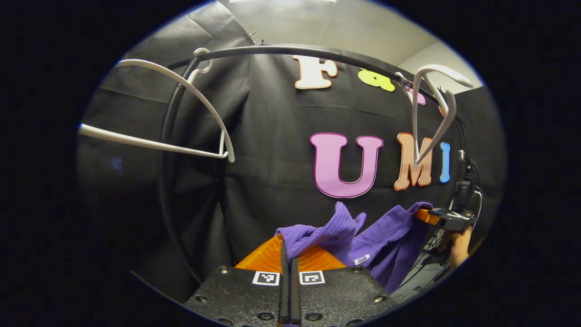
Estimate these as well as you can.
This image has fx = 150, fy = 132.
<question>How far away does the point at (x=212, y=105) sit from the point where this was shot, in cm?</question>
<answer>36.8</answer>
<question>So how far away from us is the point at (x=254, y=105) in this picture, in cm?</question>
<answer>51.9</answer>
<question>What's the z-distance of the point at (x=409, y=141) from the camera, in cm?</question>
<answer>48.8</answer>
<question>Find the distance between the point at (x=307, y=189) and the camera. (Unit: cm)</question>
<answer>51.9</answer>
